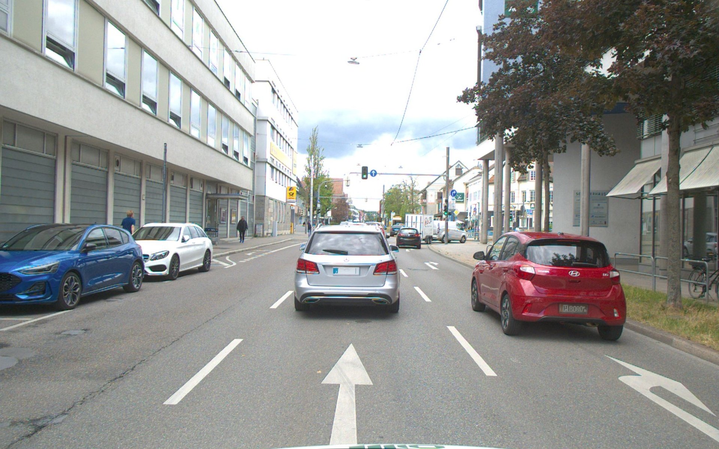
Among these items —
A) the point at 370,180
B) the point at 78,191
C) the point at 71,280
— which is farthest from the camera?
the point at 370,180

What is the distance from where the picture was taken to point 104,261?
1171cm

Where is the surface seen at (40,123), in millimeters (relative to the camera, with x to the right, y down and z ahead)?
(-8927, -2549, 16622)

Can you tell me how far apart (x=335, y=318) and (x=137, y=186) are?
722 inches

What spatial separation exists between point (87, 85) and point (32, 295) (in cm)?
1054

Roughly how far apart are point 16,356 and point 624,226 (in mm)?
28015

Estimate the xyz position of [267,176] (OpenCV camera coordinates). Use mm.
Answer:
(-8716, -3760, 53776)

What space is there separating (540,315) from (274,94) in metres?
52.8

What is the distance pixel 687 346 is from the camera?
8.28m

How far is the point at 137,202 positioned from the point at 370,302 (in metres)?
18.9

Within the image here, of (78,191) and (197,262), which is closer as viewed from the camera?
(197,262)

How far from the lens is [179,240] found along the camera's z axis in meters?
16.7

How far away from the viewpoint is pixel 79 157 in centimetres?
2024

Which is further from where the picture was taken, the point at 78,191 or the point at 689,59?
the point at 78,191

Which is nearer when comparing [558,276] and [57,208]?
[558,276]

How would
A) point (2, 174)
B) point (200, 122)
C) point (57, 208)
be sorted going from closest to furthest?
point (2, 174), point (57, 208), point (200, 122)

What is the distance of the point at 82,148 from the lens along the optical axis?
20.4 m

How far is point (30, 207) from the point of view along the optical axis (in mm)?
17388

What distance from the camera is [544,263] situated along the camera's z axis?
8212mm

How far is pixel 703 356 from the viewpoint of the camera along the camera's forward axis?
7.80 meters

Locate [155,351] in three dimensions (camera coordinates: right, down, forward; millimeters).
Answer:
(-2484, 1472, 7141)

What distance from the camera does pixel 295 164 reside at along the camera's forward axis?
74.5 metres

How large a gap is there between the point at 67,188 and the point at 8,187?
10.4ft
